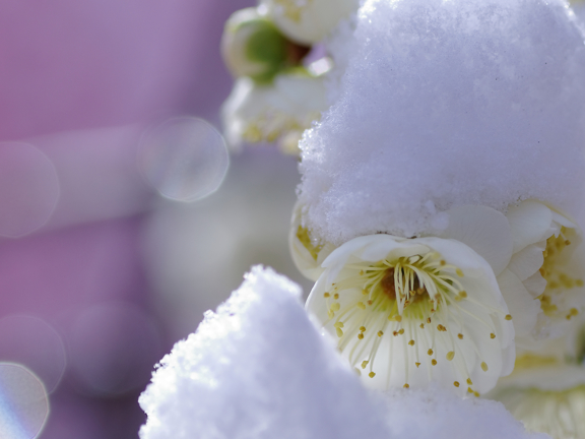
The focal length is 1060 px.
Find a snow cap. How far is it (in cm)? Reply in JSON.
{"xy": [449, 104], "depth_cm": 10.2}
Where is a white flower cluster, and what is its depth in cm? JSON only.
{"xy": [524, 228], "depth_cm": 10.5}
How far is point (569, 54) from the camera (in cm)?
10.8
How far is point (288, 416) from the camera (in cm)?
8.7
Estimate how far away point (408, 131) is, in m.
0.102
